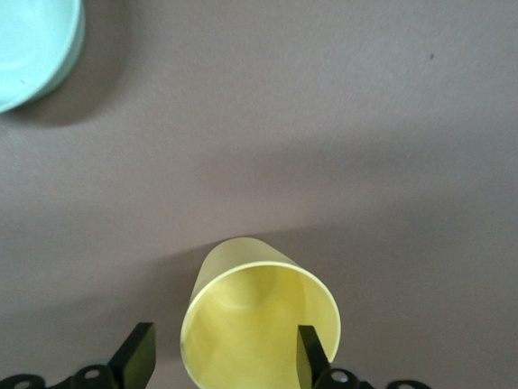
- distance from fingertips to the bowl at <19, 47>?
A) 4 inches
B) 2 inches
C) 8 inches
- C
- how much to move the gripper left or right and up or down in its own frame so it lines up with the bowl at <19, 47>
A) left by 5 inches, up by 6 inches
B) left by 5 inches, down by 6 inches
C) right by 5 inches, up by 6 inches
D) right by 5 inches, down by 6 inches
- A
